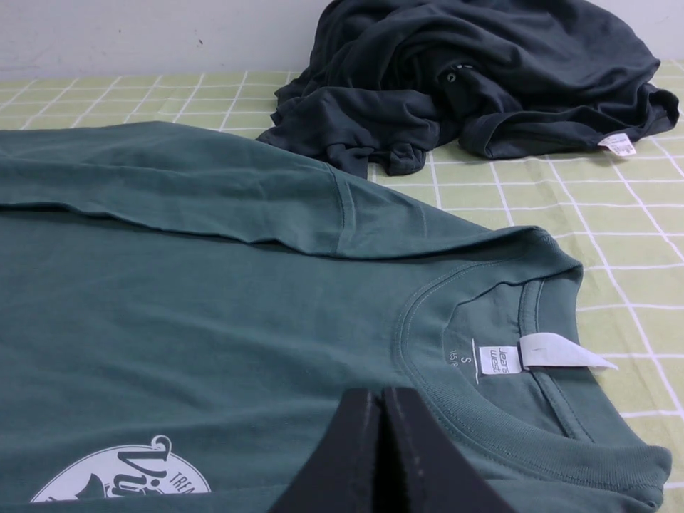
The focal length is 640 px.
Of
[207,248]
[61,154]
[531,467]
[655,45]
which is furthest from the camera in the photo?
[655,45]

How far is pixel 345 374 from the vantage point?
316mm

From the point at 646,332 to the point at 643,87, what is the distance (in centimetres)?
29.5

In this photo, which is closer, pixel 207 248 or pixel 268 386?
pixel 268 386

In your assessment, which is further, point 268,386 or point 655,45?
point 655,45

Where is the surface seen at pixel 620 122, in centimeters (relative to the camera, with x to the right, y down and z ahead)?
(23.2, -11.2, 53.8)

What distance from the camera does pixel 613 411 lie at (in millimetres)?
297

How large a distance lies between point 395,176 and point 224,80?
0.299 metres

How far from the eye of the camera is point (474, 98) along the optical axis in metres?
0.537

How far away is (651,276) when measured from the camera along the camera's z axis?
0.389m

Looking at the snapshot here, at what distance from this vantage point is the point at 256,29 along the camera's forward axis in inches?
28.74

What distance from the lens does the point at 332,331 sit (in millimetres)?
350

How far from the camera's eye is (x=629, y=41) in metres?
0.587

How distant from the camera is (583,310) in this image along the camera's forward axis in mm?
363

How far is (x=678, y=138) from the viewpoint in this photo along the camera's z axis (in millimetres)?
555

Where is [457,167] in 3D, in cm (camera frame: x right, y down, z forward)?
(9.4, -7.2, 52.5)

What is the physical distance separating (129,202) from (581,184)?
33.1cm

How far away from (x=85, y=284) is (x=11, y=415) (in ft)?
0.332

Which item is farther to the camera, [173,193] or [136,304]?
[173,193]

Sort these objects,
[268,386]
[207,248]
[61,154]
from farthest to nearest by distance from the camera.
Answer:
[61,154], [207,248], [268,386]

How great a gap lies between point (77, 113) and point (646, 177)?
20.92 inches

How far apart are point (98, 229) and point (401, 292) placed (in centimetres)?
21.0

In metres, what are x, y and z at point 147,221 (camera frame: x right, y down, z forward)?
(-0.130, -0.023, 0.437)
